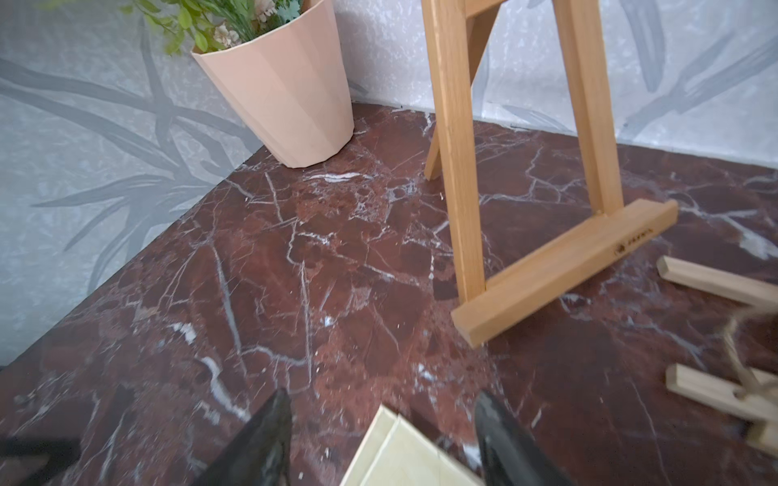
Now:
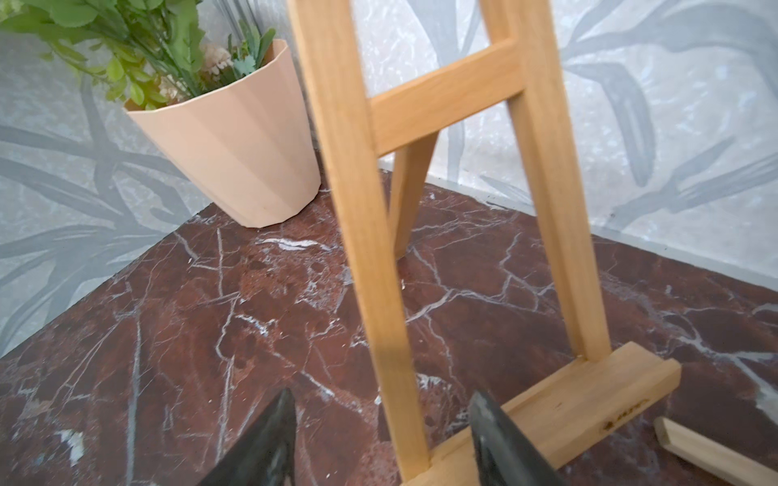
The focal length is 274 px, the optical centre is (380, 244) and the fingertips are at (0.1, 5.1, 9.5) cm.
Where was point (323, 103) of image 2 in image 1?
out of view
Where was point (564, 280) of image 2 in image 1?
[591, 152]
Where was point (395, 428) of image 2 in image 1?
[464, 265]
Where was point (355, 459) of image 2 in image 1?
[418, 313]
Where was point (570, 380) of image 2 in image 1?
[590, 227]
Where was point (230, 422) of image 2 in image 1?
[311, 303]
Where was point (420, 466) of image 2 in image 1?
[479, 290]
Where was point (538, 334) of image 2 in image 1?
[561, 219]
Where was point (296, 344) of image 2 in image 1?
[355, 247]
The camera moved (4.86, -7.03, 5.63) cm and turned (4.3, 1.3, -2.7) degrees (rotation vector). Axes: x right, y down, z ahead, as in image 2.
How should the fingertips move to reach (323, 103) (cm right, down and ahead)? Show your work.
In image 1: out of view, so can't triangulate
Depth by eye ≈ 9.1 cm
Right of the camera ≈ -1.9 cm
Down from the camera ≈ -4.4 cm
Offset = (right, down, depth) - fingertips = (-1.9, -4.4, 9.1) - (0.1, 5.1, 9.5) = (-2.0, -9.5, -0.4) cm
Between the fingers? no
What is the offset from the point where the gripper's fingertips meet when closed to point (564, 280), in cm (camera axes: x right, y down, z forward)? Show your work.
In image 1: (591, 152)
Lens distortion: small, but non-square pixels can throw off triangulation
Depth by eye ≈ 15.5 cm
Right of the camera ≈ 10.5 cm
Down from the camera ≈ 1.9 cm
Offset = (right, down, depth) - fingertips = (10.5, 1.9, 15.5) - (0.1, 5.1, 9.5) = (10.4, -3.2, 6.0) cm
Between the fingers? no
